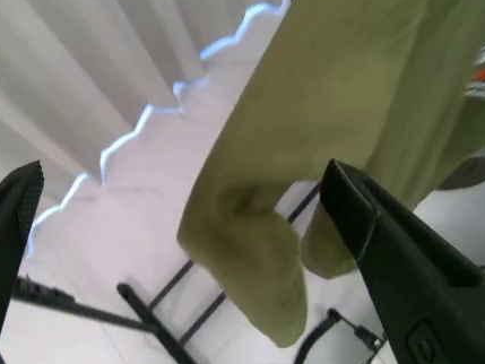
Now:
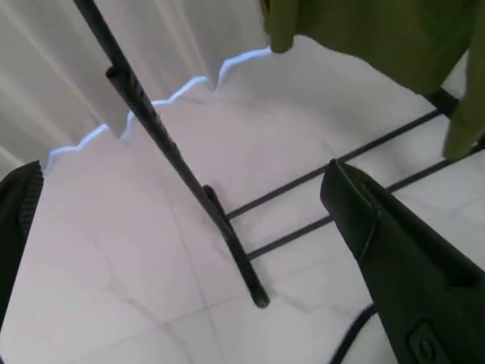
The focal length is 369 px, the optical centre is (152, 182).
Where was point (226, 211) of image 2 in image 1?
[147, 303]
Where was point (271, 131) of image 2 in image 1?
[163, 208]
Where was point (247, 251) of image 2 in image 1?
[177, 337]
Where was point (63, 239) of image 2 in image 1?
out of view
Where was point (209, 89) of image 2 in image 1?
[96, 183]
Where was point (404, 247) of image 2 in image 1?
on the gripper
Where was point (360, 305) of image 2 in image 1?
[290, 356]
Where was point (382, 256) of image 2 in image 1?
on the gripper
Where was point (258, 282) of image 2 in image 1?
out of view
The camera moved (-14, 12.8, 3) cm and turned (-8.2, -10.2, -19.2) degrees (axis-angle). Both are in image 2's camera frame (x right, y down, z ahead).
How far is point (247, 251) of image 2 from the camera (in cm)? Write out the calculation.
In image 1: (177, 337)
Lens distortion: small
Without the rotation = (177, 337) rotated by (8.2, 10.2, 19.2) degrees = (198, 291)
Parallax in x = 198 - 247 = -49 px
Pixels from centre = 198 - 152 = 46 px
Depth = (focal length · move right - pixels from centre · move ahead) / parallax = (369 · (-14) - 46 · 3) / (-49) = (-5166 - 138) / (-49) = -5304 / (-49) = 108.2 cm
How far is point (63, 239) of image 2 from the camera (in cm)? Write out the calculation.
In image 1: out of view, so can't triangulate
Depth ≈ 134.0 cm
